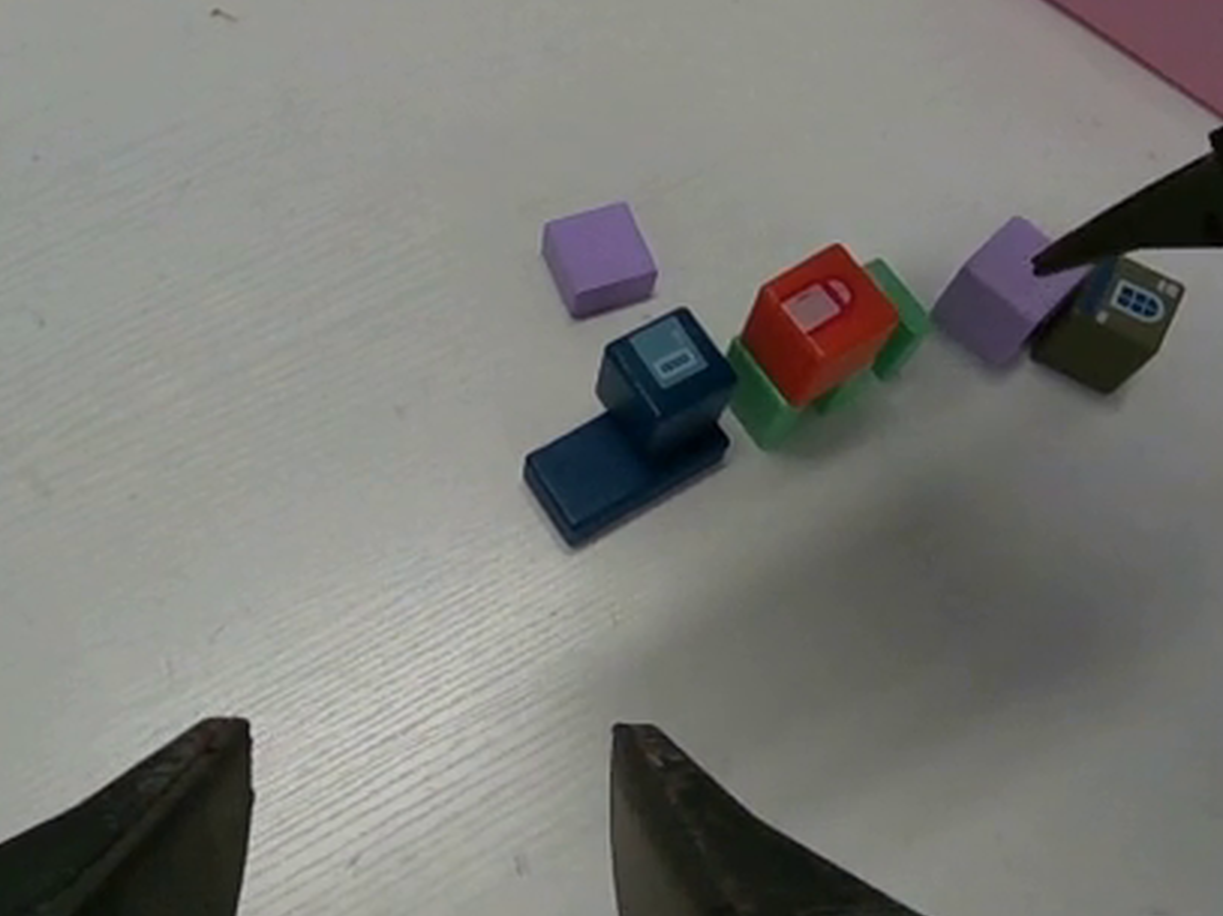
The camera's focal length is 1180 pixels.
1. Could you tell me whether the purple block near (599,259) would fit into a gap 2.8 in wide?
yes
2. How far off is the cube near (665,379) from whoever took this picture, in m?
0.345 m
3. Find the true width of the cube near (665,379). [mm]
34 mm
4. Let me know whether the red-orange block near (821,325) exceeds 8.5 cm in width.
no
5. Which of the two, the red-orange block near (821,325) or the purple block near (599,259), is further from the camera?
the purple block
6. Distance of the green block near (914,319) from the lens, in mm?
370 mm
